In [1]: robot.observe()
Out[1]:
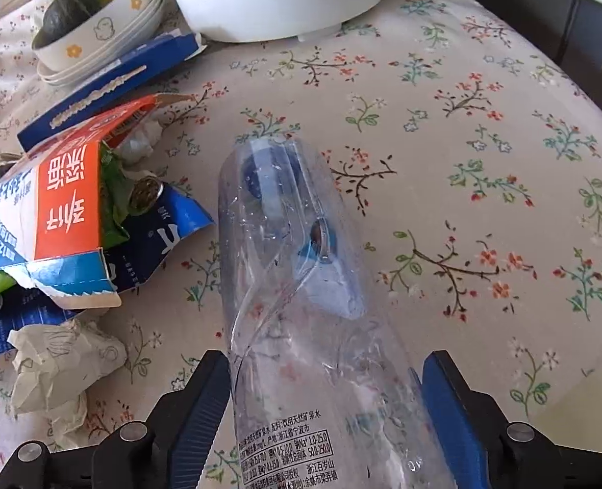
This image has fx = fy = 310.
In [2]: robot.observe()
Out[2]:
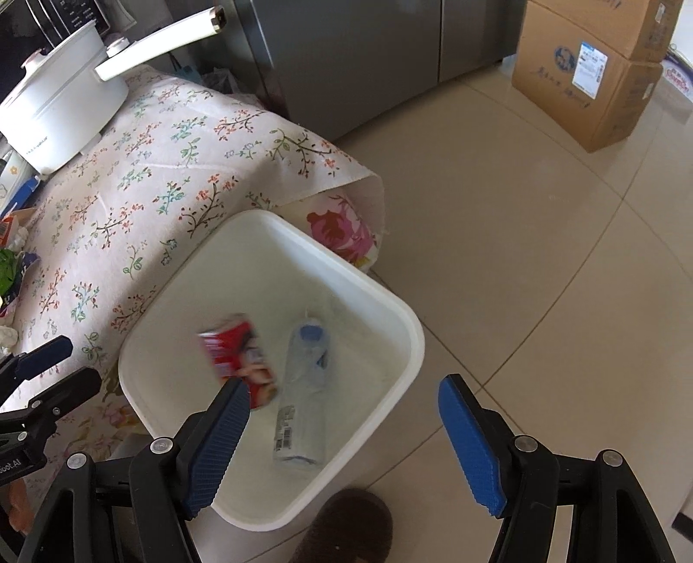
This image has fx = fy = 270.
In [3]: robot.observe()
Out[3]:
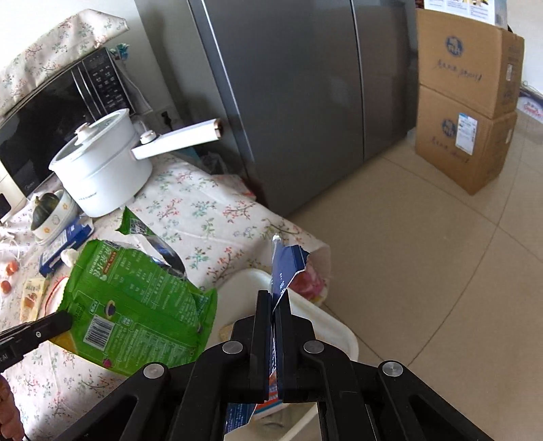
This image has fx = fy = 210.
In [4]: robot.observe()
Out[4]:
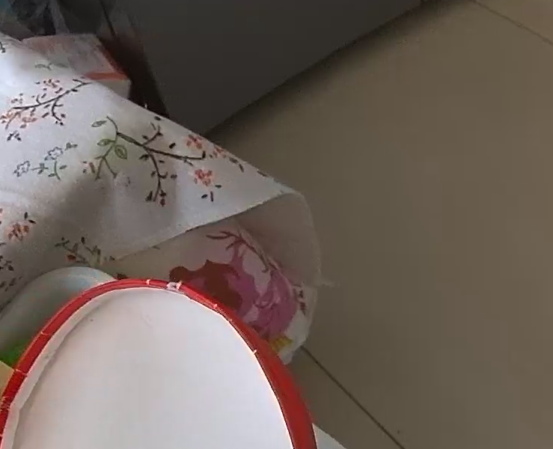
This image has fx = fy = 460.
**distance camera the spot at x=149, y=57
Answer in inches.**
About 19.3 in

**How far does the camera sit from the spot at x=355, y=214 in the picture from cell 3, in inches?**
About 27.9 in

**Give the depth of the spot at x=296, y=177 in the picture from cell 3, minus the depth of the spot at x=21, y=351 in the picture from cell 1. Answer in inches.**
20.0 in

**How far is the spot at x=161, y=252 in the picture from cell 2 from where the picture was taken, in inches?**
About 8.6 in

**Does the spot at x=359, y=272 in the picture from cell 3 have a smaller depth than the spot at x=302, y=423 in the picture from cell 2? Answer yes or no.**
No

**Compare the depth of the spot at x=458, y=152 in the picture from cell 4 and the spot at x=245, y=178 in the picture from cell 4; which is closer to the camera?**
The spot at x=245, y=178 in the picture from cell 4

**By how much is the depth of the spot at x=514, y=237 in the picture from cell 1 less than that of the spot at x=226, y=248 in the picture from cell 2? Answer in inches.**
3.5 in

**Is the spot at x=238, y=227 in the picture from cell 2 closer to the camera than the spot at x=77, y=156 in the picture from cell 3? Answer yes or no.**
Yes

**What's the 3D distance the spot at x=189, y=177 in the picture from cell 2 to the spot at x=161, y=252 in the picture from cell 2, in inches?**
About 3.0 in

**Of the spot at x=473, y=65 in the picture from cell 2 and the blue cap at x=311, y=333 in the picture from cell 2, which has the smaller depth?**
The blue cap at x=311, y=333 in the picture from cell 2

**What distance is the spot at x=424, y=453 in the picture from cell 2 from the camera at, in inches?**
About 15.9 in

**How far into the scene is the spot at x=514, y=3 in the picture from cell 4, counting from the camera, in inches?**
About 31.2 in

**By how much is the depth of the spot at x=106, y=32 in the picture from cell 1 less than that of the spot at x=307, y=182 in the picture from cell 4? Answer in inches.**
12.3 in

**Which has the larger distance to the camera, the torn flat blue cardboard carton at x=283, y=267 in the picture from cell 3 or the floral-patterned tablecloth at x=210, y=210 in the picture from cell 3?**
The floral-patterned tablecloth

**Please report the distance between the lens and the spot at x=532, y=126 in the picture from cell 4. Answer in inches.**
About 24.3 in

